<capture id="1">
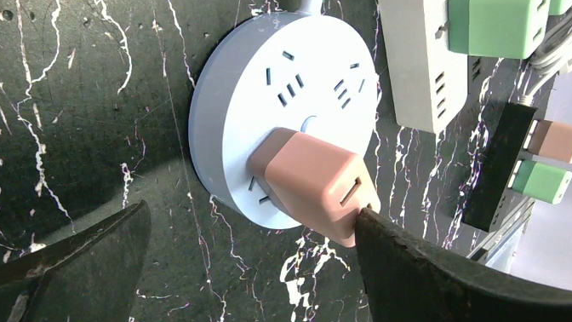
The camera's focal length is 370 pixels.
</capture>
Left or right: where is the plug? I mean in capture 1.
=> right
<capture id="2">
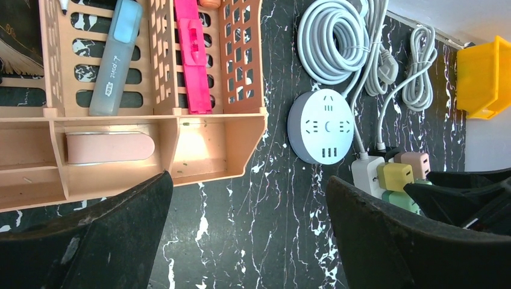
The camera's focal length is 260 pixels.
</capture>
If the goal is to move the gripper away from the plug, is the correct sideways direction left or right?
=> left
